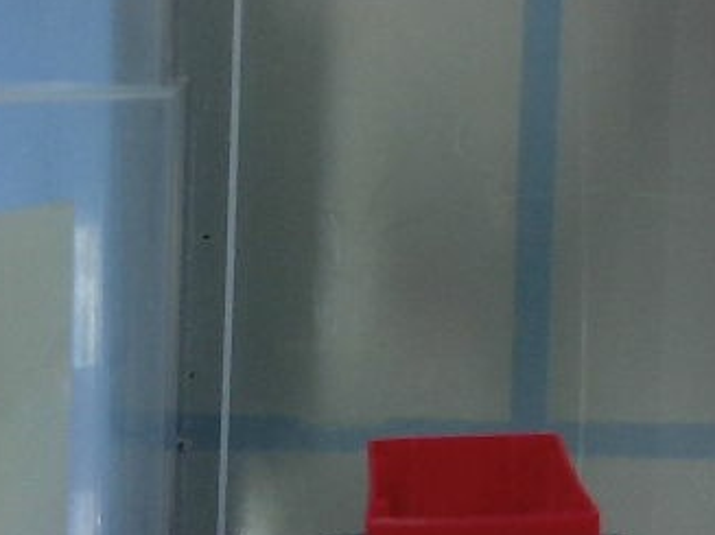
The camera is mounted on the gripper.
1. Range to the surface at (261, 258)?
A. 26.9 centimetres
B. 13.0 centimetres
A. 26.9 centimetres
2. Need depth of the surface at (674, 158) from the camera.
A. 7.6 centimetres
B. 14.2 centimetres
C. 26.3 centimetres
C. 26.3 centimetres
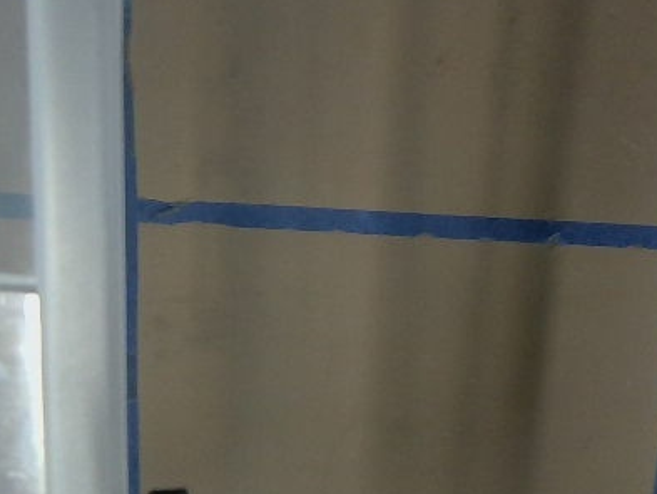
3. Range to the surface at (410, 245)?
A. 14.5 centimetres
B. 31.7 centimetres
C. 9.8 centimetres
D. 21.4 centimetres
B. 31.7 centimetres
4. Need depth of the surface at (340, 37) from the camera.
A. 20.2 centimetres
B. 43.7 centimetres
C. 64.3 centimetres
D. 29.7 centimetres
D. 29.7 centimetres
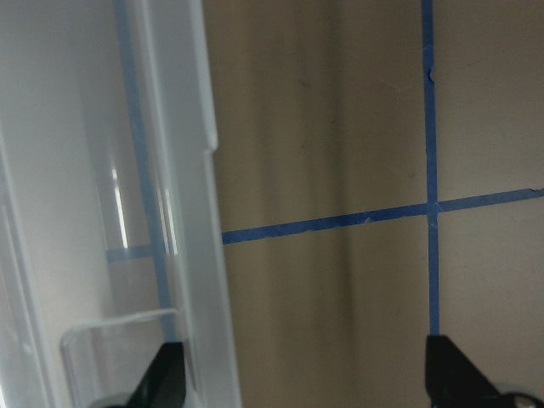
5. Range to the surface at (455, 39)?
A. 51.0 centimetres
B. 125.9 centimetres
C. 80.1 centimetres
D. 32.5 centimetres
D. 32.5 centimetres
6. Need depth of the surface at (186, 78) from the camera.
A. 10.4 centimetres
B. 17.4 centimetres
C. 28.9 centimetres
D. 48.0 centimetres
C. 28.9 centimetres
